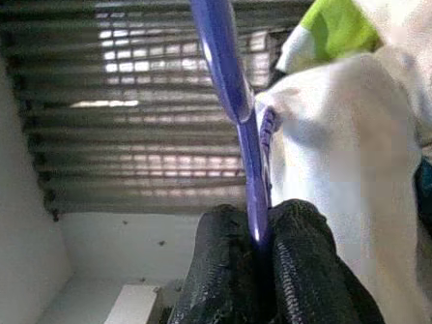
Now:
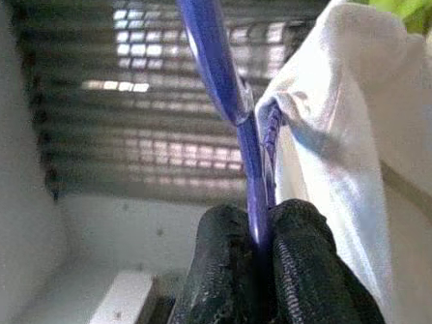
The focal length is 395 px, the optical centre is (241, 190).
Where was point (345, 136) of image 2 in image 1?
hidden
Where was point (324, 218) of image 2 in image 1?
on the gripper
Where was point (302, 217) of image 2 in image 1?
on the gripper
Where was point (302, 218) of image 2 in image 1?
on the gripper
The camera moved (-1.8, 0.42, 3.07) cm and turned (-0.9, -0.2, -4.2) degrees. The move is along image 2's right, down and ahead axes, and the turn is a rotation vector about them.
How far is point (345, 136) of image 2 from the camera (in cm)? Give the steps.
In image 1: hidden, so can't triangulate
Depth by eye ≈ 12.1 cm
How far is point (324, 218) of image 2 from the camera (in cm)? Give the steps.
In image 1: it moves with the camera, so can't triangulate
Depth by eye ≈ 8.2 cm
